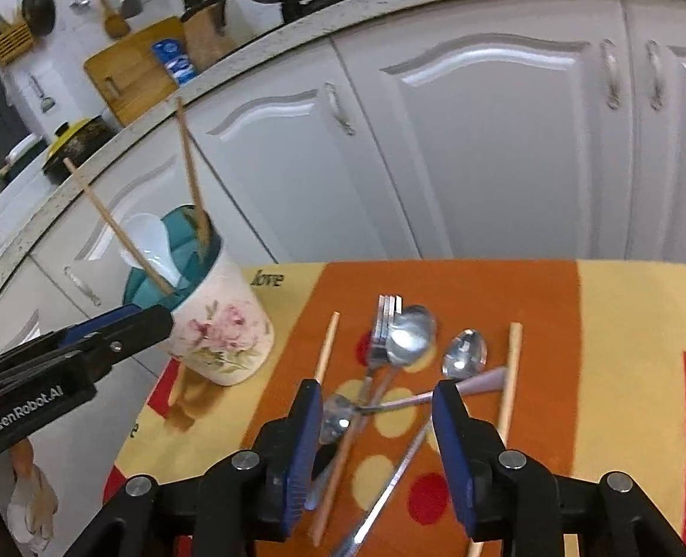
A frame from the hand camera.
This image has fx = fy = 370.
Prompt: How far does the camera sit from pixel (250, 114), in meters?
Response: 0.683 meters

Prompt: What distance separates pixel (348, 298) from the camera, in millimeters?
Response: 359 millimeters

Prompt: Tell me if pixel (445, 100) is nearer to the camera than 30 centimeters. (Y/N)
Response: N

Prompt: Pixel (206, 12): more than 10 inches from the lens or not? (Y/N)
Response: Y

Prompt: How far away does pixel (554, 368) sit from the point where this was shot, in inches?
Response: 8.6 inches

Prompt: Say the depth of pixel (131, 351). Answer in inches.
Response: 6.1 inches

